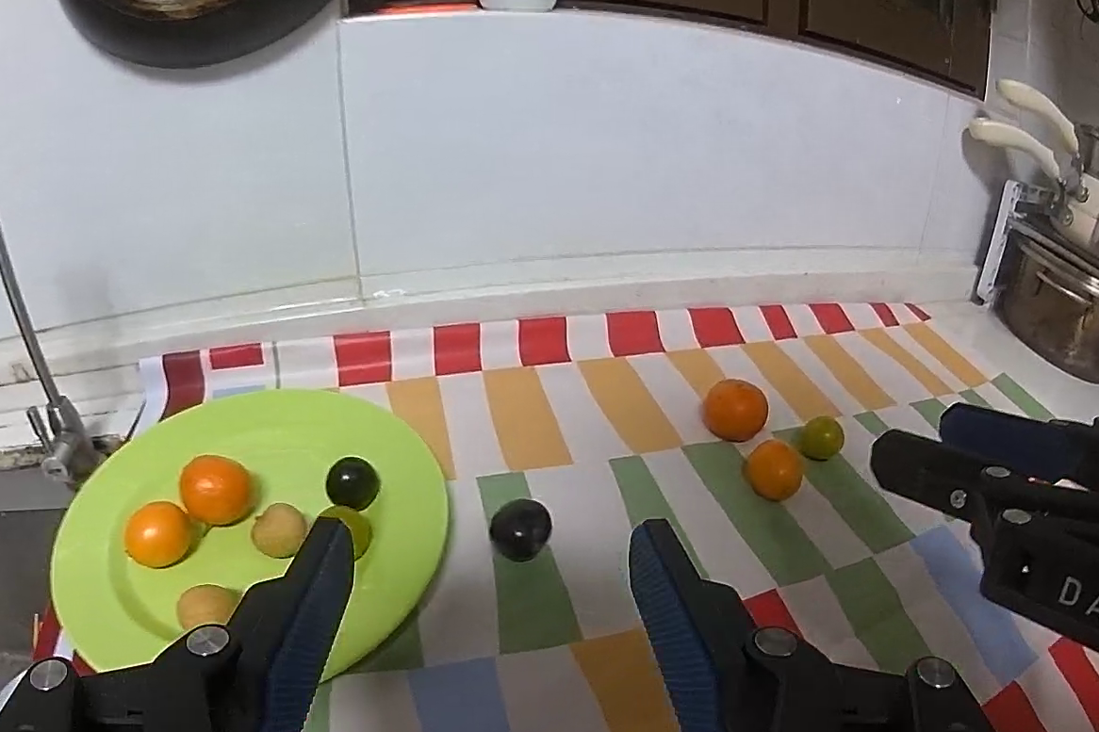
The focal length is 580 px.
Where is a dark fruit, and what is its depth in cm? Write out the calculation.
Pixel: (521, 526)
Edges: (506, 557), (534, 501)
Apparent size = √((534 − 506)² + (557 − 501)²) = 63 px
Physical size ≈ 3.0 cm
Depth = focal length × physical size / apparent size = 580 × 3.0 / 63 = 27.6 cm
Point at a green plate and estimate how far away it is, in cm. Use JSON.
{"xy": [112, 603], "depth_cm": 22.5}
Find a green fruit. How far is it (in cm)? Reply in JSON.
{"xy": [819, 437], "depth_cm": 32.0}
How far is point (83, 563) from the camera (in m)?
0.238
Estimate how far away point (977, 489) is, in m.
0.108
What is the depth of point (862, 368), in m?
0.418
